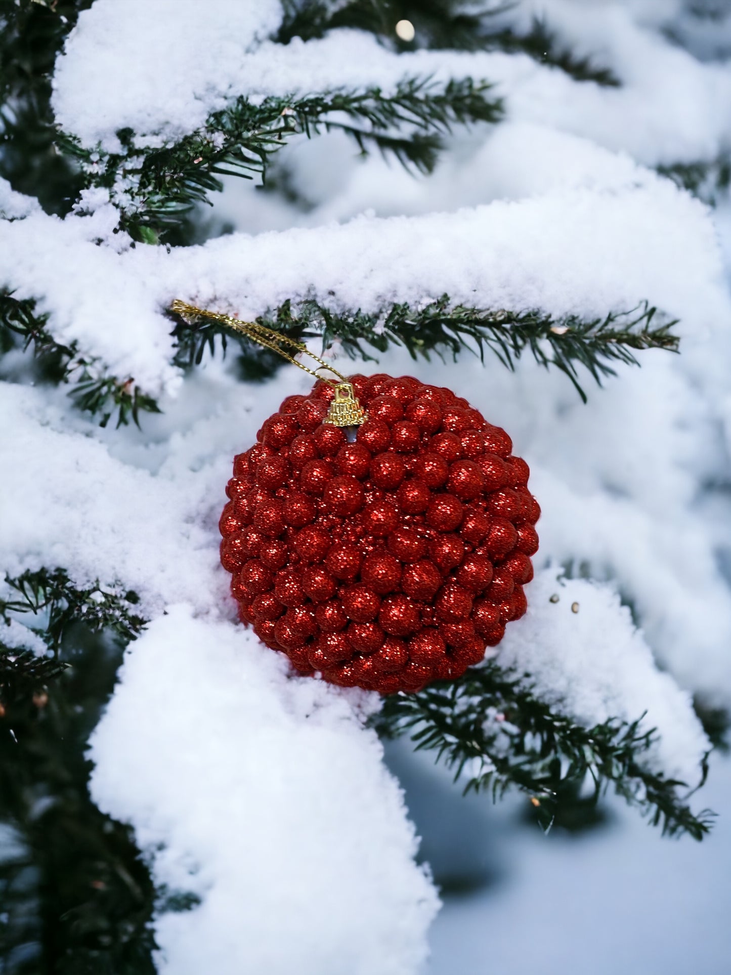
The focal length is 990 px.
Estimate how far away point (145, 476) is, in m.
0.272
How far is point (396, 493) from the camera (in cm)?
23.8
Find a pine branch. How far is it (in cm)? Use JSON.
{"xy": [449, 334], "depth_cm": 28.1}
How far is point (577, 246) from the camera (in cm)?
28.3
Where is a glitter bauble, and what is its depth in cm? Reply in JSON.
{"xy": [380, 534], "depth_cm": 23.6}
